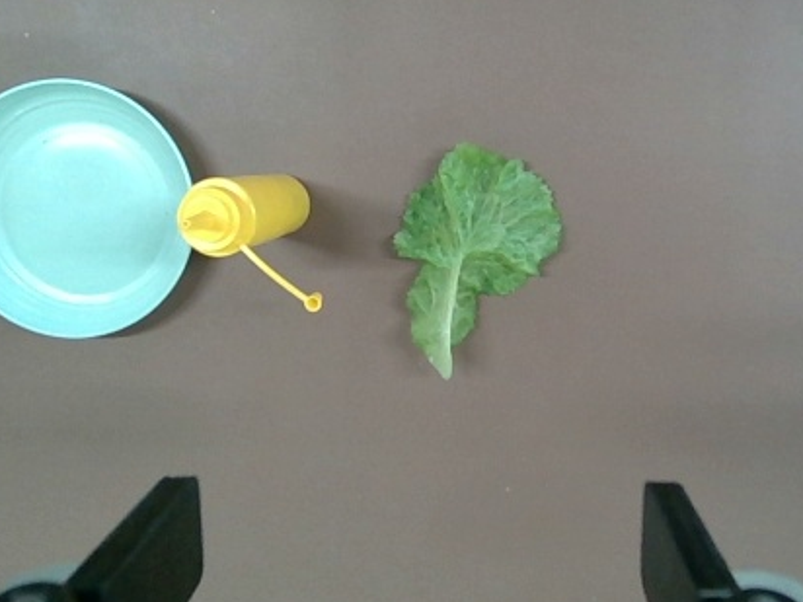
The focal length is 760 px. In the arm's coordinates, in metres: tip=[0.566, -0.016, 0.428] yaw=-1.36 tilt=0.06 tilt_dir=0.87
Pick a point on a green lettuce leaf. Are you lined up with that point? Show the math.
Green lettuce leaf: pixel (480, 226)
Where the gripper would land: (478, 264)
Error right in the image ≈ 0.002 m
Error up in the image ≈ 0.029 m
Image right, in the arm's axes = (cos(yaw), sin(yaw)) = (cos(-1.36), sin(-1.36)) = (0.209, -0.978)
Image up, in the arm's axes = (-sin(yaw), cos(yaw)) = (0.978, 0.209)
Move = error right × image right + error up × image up = 0.002 × (0.209, -0.978) + 0.029 × (0.978, 0.209) = (0.029, 0.004) m
Goal = tip + move = (0.566, -0.016) + (0.029, 0.004) = (0.595, -0.012) m
Distance to move = √(0.029² + 0.004²) = 0.029 m
Lined up (within 0.02 m)? 0.029 ≥ 0.02, so no
